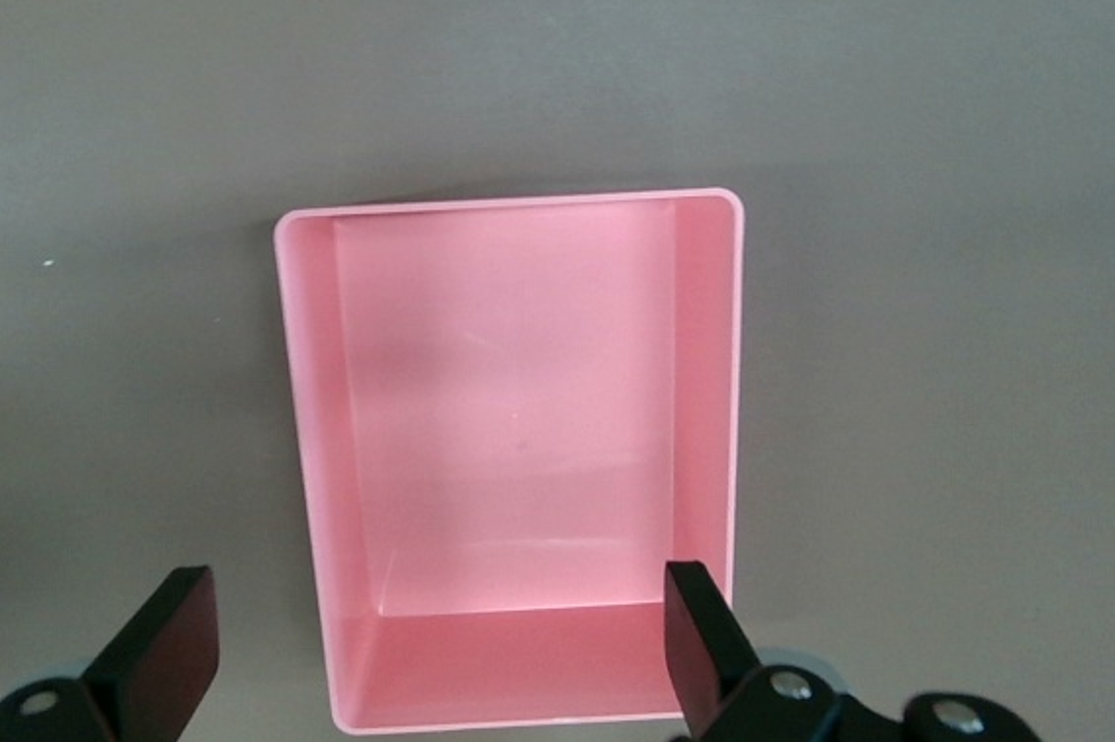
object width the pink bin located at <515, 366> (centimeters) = 24.2
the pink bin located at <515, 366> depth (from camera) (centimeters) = 51.0
